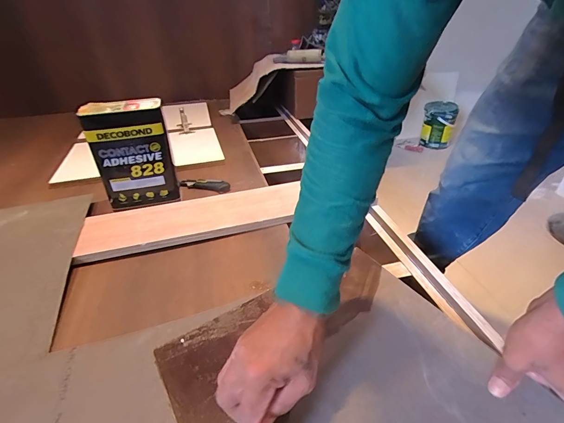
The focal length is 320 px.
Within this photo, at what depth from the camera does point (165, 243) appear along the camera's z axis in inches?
27.10

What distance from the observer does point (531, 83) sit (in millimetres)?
436

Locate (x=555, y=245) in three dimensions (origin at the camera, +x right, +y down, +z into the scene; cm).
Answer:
(115.3, 14.2, 136.2)

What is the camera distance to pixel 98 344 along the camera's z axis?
48.7cm

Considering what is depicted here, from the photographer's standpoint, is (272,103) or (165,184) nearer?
(165,184)

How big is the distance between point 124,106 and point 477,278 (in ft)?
5.04

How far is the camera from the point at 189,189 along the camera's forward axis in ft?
3.05

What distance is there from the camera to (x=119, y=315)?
0.54m

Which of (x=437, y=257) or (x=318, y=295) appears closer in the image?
(x=318, y=295)

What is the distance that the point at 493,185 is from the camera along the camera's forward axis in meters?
0.58

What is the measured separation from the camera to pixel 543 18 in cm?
43.9

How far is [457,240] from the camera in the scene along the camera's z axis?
2.370 ft

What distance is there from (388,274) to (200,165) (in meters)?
0.70

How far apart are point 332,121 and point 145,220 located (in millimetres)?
566

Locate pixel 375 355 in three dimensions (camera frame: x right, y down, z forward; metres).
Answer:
(0.129, 0.200, 0.446)

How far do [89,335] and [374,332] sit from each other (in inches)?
17.19

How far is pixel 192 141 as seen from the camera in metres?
1.35

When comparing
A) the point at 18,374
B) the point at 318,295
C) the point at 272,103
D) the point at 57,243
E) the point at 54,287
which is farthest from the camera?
the point at 272,103

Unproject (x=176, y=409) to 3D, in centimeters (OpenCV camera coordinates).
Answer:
(-13.3, 25.0, 40.7)

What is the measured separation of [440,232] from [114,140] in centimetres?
78.2

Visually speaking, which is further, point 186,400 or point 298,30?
point 298,30

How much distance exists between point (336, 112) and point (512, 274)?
1.48 meters

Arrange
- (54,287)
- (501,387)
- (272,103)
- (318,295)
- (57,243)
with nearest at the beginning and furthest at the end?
(318,295)
(501,387)
(54,287)
(57,243)
(272,103)
